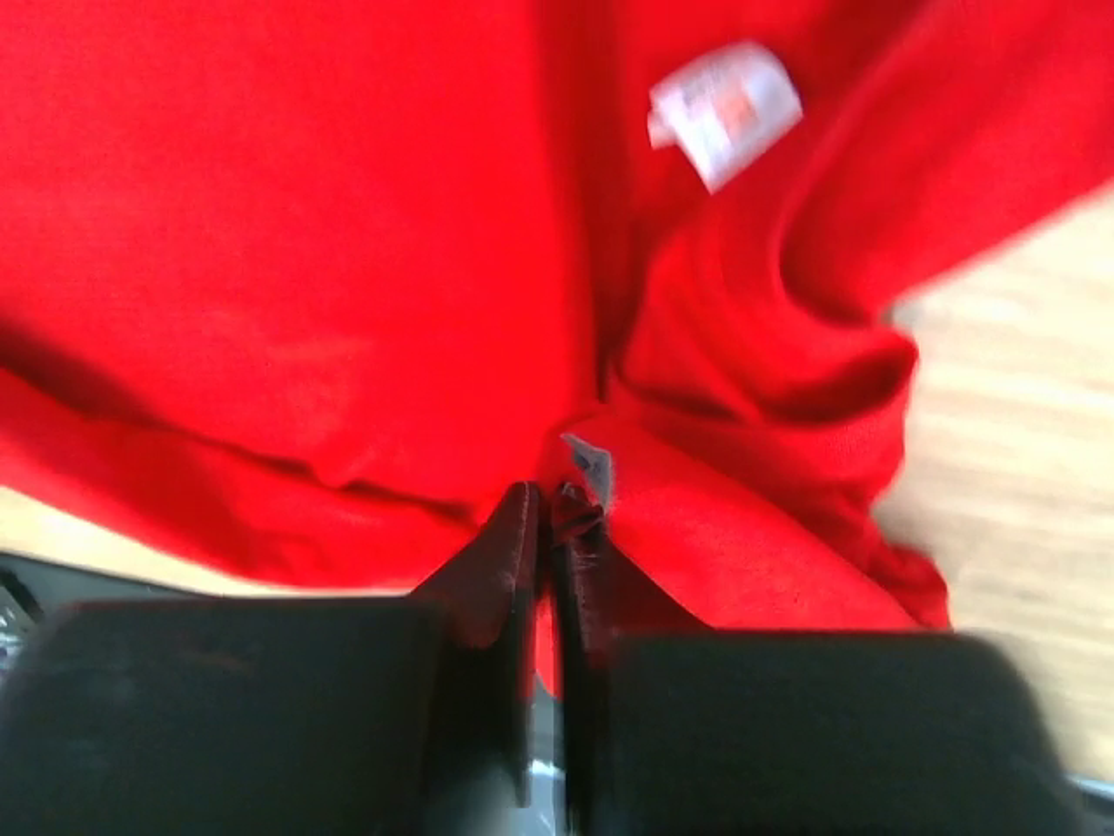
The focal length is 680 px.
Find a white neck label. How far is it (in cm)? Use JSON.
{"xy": [723, 114], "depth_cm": 14.7}
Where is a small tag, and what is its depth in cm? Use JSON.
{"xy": [589, 467], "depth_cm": 13.1}
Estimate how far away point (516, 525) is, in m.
0.113
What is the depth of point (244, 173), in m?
0.189
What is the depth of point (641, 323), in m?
0.181
